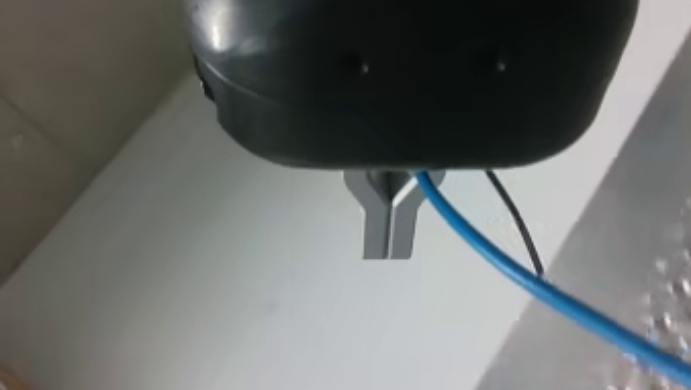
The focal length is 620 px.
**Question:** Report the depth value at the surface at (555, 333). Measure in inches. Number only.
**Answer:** 11.8

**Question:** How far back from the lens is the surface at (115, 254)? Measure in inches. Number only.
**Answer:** 71.6

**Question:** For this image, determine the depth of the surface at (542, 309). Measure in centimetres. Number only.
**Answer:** 31.0

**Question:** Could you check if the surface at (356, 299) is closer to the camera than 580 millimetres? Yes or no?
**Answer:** No

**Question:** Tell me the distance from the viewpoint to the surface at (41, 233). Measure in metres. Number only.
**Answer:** 2.121

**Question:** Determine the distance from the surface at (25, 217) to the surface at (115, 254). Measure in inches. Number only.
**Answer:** 18.7

